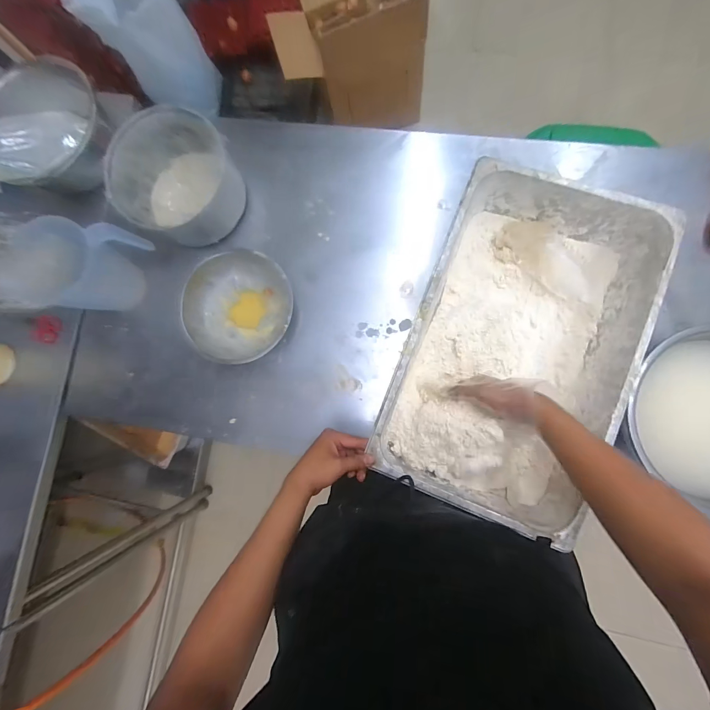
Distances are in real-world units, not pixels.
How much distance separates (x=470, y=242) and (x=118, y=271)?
27.15 inches

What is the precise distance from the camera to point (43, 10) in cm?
124.4

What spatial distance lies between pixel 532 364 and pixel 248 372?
22.06 inches

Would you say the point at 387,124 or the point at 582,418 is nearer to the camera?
the point at 582,418

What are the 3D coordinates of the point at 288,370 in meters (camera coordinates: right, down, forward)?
(-0.138, 0.032, 0.714)

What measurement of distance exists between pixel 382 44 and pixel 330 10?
11.39 inches

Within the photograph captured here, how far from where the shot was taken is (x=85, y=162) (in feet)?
2.34

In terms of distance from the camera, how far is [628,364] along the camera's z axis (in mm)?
514

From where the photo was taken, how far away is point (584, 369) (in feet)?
2.00

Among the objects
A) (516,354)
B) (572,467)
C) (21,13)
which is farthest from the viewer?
(21,13)

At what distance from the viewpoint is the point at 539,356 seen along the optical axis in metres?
0.65

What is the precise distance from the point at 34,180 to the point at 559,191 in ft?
3.34

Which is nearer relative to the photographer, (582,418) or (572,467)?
(572,467)

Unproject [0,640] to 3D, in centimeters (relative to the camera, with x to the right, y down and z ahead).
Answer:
(-74.0, 59.6, 72.2)

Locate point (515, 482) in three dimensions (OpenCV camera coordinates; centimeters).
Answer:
(28.5, 22.6, 61.3)

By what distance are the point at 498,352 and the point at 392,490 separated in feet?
1.09

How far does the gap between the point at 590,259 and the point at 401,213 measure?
373mm

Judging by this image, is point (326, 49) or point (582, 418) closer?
point (582, 418)

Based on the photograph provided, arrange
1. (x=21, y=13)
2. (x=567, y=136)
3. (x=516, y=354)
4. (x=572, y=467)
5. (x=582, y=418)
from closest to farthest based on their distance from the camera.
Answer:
1. (x=572, y=467)
2. (x=582, y=418)
3. (x=516, y=354)
4. (x=567, y=136)
5. (x=21, y=13)

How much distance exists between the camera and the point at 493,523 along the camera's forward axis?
0.48 meters

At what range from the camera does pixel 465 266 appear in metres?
0.67

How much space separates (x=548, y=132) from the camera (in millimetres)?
1033

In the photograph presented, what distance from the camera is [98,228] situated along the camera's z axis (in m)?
0.60
